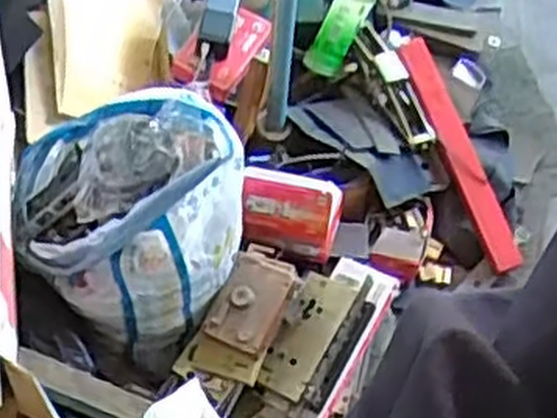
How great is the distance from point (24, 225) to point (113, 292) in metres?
0.144

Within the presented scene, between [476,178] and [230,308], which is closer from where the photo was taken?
[230,308]

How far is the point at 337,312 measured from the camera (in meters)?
1.281

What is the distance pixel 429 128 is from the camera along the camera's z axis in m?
1.450

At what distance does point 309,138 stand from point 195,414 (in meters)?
0.584

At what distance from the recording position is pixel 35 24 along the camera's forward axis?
125.2 centimetres

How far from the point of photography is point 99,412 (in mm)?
1091

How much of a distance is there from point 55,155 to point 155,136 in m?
0.166

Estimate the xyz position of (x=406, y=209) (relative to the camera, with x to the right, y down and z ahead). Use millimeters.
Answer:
(198, 1, 1432)

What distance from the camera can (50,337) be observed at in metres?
1.140

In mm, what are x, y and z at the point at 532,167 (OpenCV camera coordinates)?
(403, -65, 1472)

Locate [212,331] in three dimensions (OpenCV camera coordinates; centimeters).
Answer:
(-8.6, 16.1, 120.9)

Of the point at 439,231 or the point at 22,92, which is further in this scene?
the point at 439,231

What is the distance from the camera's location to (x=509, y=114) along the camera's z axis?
1.485 meters

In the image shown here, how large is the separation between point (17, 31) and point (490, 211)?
0.755 metres

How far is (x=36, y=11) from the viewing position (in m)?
1.251

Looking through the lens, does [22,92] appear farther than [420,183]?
No

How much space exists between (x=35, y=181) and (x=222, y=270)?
264mm

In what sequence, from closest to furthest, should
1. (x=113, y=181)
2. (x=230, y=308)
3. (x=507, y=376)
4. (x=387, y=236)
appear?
(x=507, y=376), (x=113, y=181), (x=230, y=308), (x=387, y=236)

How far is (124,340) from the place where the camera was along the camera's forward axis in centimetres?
126.6

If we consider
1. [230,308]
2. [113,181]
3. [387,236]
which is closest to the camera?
[113,181]

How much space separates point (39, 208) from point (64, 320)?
149 millimetres

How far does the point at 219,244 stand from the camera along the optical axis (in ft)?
3.766
